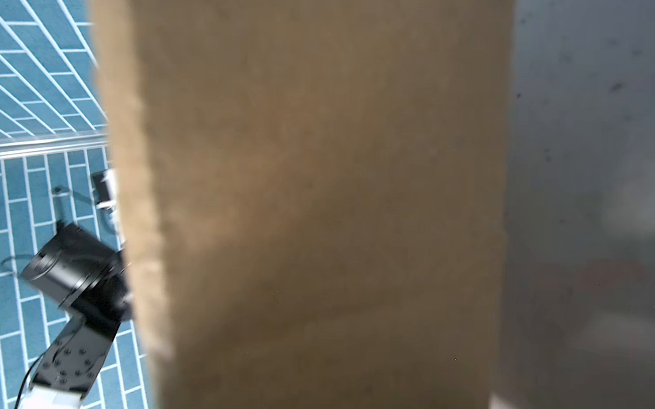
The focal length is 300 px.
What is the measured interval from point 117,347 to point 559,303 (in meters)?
0.914

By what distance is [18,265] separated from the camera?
682 mm

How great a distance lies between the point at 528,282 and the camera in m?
0.090

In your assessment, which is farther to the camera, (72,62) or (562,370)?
(72,62)

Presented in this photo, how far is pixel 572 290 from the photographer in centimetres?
7.9

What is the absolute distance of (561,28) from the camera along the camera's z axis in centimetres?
7.0

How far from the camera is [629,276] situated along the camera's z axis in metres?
0.067

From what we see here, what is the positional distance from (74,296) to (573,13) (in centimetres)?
46.1

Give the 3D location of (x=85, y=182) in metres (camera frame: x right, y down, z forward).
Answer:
(-0.621, -0.053, 0.763)

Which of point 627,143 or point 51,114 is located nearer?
point 627,143

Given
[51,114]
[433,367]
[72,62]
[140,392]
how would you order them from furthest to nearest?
[140,392] → [51,114] → [72,62] → [433,367]

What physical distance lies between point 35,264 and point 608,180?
18.27 inches

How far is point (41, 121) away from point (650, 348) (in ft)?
3.126

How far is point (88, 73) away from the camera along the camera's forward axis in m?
0.561

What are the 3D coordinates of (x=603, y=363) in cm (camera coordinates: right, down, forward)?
(6.9, 3.7, 7.5)

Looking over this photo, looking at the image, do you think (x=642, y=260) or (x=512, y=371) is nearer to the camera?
(x=642, y=260)

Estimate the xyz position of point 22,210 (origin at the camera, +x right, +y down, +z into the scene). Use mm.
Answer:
(-725, 11, 705)

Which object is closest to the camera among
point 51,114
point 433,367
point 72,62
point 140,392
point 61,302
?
point 433,367

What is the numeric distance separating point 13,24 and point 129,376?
699 mm

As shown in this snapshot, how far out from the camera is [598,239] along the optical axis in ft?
0.234

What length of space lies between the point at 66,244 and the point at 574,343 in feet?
1.432

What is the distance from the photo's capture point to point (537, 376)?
9.2cm

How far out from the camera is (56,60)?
1.673 feet
